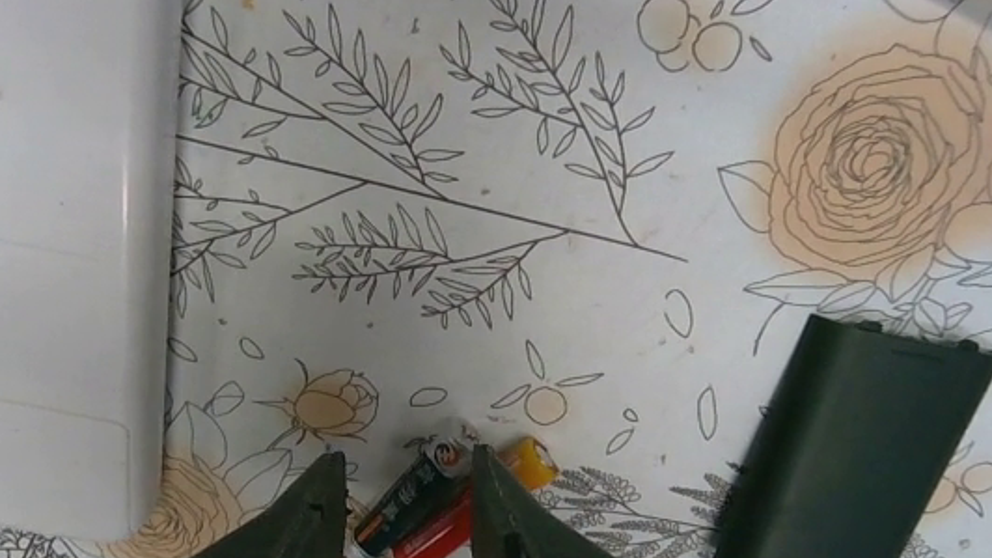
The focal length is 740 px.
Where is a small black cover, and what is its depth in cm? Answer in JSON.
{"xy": [871, 407], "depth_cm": 14.8}
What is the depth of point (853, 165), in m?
0.134
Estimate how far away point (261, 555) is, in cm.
9.2
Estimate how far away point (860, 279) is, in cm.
14.3
